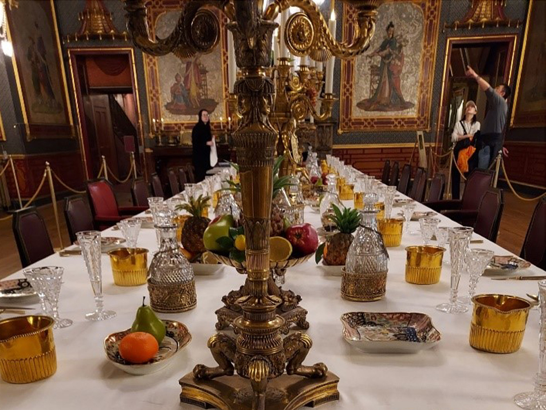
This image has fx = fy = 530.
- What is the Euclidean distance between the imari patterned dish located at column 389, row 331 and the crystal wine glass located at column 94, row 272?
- approx 721 millimeters
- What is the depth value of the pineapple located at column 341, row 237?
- 1517 millimeters from the camera.
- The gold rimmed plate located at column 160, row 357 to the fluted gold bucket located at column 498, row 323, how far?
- 695 millimeters or so.
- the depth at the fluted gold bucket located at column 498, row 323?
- About 1098 millimeters.
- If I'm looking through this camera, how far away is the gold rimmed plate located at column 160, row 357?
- 1071 millimeters, roughly.
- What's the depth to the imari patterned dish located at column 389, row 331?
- Depth: 1152 millimeters.
